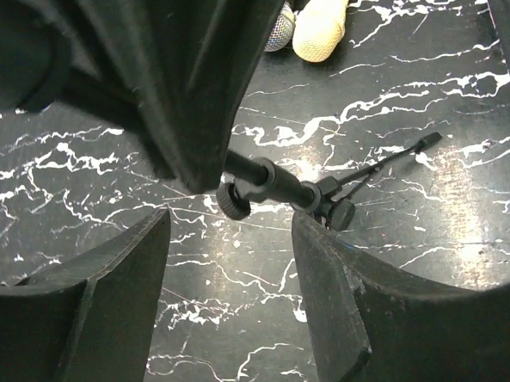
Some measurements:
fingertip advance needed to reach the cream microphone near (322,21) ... 24 cm
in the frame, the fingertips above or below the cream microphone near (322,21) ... below
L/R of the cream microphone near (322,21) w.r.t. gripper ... right
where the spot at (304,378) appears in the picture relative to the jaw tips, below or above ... below
